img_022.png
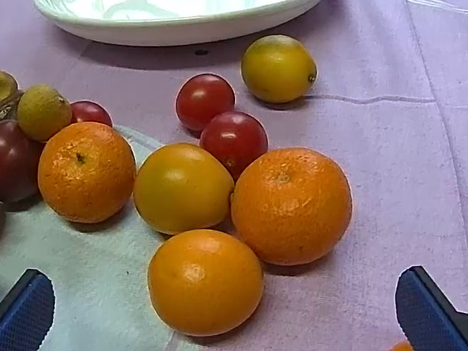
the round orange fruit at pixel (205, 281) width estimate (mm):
38
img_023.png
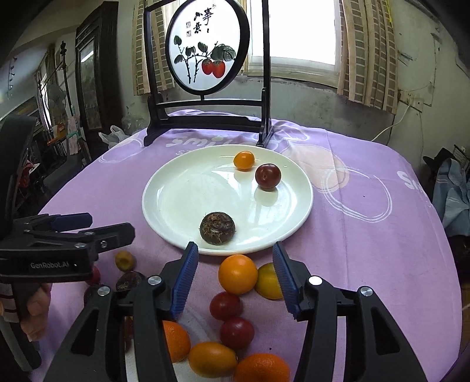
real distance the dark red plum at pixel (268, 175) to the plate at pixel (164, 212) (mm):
165
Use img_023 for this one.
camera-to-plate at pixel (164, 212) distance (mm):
255
